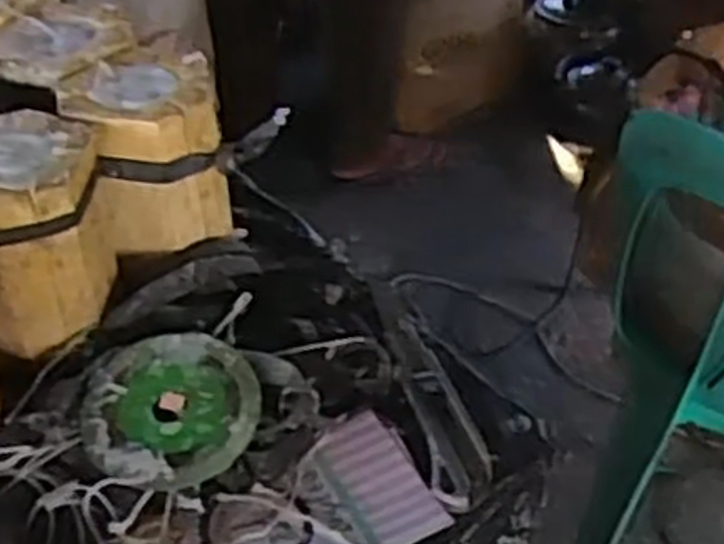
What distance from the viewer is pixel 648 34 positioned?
211.6cm

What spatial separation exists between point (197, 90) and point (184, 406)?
0.181 m

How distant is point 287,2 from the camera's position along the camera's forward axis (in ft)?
6.230

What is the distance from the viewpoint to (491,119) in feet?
6.892

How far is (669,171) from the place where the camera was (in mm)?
958

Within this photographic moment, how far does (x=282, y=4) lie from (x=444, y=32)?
32.6cm

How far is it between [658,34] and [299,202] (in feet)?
2.568

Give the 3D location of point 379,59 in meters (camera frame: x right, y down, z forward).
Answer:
(0.032, -0.389, 2.024)

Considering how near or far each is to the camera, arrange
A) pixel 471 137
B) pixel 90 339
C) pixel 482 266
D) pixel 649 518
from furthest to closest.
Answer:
pixel 471 137 > pixel 482 266 > pixel 649 518 > pixel 90 339

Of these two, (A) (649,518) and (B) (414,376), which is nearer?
(B) (414,376)

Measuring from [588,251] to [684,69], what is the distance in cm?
23.5

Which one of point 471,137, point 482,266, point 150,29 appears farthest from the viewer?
point 471,137

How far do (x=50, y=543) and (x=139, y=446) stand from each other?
2.57 inches

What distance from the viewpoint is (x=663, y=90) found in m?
1.238

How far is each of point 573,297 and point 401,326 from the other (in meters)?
1.026

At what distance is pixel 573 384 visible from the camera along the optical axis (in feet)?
5.214

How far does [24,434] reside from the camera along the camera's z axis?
0.558 metres

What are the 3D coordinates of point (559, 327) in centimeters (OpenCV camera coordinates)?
(29.8, 8.4, 164.7)

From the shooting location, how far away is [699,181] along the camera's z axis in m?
0.944

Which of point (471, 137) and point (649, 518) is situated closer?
point (649, 518)

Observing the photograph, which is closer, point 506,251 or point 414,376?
point 414,376

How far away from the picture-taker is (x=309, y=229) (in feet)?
2.543

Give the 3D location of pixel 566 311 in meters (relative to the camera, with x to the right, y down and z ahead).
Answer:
(0.309, 0.060, 1.658)
